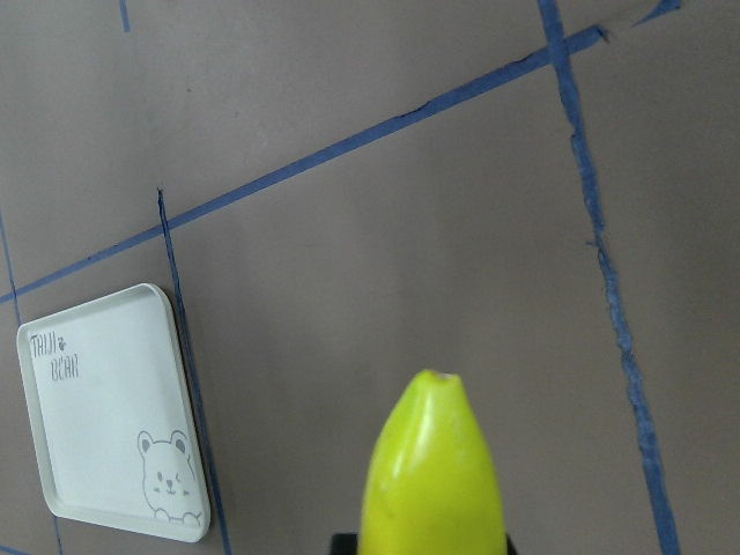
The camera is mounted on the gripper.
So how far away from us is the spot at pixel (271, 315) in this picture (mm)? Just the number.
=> 459
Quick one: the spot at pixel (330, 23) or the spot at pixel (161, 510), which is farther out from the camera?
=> spot at pixel (161, 510)
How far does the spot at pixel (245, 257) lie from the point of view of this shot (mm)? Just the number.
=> 472
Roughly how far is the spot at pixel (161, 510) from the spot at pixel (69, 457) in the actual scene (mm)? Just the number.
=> 210
